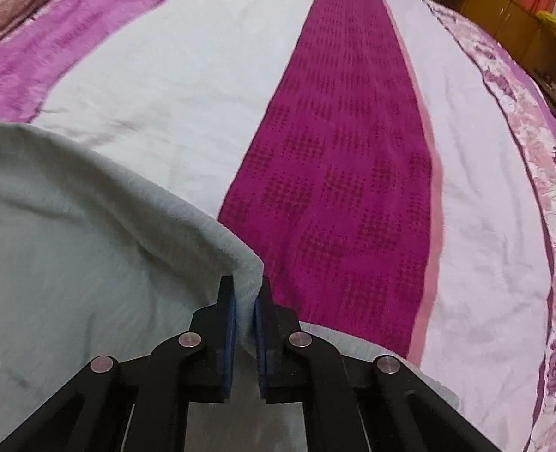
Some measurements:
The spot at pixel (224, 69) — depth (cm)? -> 28.6 centimetres
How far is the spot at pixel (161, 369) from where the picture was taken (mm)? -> 62 millimetres
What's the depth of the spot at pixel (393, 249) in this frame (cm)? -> 21.0 centimetres
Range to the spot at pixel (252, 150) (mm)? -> 234 millimetres
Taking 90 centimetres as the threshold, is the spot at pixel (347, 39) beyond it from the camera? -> nope
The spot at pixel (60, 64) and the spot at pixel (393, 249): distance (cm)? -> 48.3 centimetres
